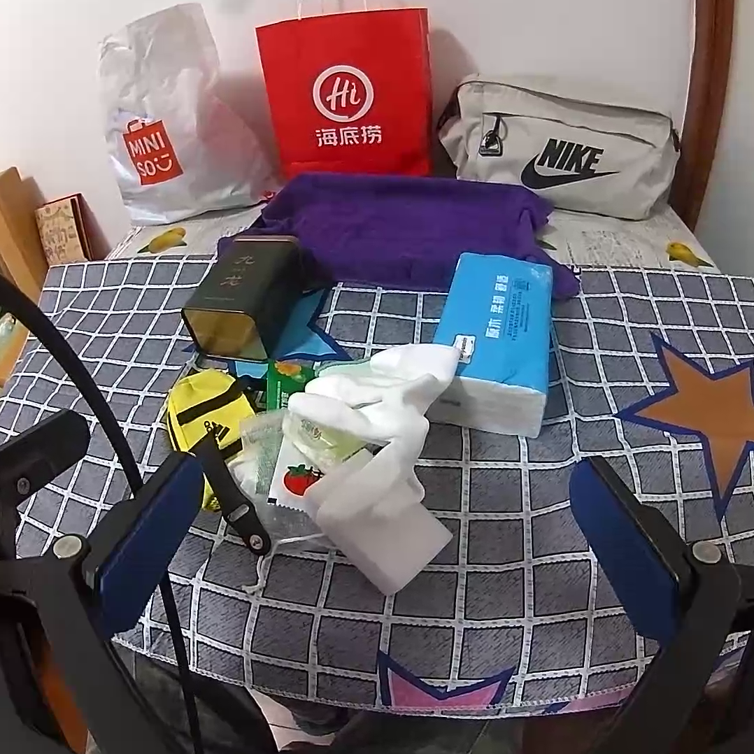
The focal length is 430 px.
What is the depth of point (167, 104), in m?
0.46
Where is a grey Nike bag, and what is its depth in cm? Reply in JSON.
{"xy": [561, 152], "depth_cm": 51.8}
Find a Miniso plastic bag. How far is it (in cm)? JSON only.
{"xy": [169, 124], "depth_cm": 47.7}
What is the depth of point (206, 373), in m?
0.33
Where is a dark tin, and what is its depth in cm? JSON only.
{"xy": [246, 306], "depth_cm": 35.0}
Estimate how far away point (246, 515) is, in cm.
25.6
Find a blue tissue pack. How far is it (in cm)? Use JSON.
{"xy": [498, 333], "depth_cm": 30.8}
